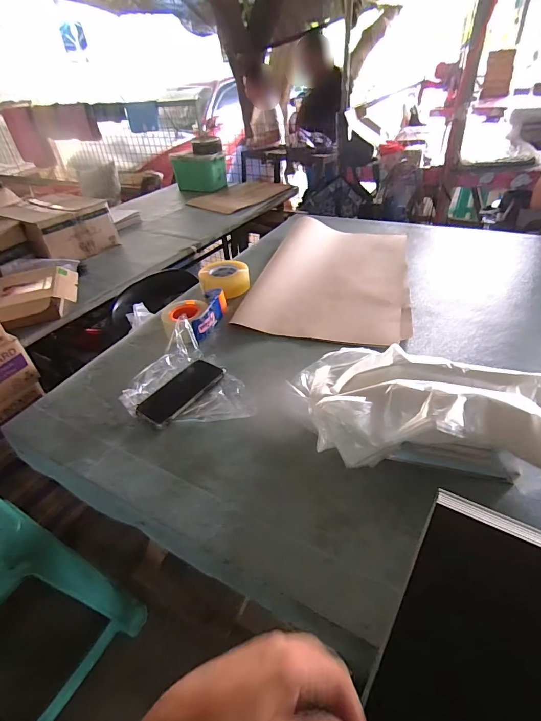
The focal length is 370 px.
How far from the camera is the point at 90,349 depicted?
154.7cm

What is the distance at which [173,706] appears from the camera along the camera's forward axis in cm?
24.3

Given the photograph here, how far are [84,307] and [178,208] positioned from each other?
1.18 meters

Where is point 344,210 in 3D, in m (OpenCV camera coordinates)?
(0.422, -0.853, 2.111)

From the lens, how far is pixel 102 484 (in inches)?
22.10

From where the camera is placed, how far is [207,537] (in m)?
0.46

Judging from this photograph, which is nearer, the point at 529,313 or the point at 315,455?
the point at 315,455

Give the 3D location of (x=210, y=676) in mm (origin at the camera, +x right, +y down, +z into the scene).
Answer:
(-41, 215, 251)

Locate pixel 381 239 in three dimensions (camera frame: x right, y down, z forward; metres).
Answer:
(0.351, -0.383, 1.168)

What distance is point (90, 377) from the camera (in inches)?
30.96

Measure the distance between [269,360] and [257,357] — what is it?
1.09 inches

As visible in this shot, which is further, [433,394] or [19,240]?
[19,240]

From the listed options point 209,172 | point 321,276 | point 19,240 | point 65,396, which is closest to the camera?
point 65,396

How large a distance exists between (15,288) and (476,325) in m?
1.40

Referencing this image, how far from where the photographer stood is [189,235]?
5.656 ft

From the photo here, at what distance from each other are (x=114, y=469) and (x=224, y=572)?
23.6cm

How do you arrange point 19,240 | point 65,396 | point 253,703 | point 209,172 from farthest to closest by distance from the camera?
point 209,172 → point 19,240 → point 65,396 → point 253,703

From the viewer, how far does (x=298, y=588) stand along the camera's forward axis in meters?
0.42

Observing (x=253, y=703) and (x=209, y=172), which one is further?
(x=209, y=172)

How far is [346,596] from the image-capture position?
41.4 cm

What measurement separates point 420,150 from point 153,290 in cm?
165.6

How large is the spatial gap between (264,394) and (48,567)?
713mm

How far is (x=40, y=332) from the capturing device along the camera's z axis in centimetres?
117.6
